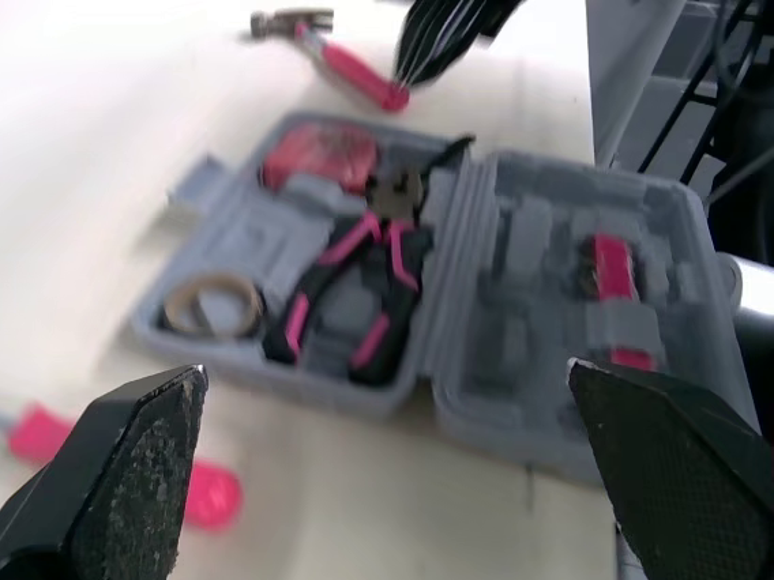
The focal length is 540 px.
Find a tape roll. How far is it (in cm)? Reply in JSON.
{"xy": [181, 305], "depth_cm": 22.9}
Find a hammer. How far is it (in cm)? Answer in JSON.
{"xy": [303, 26], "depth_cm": 44.6}
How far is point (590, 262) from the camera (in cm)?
25.9
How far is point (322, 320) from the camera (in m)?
0.23
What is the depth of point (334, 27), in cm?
47.2
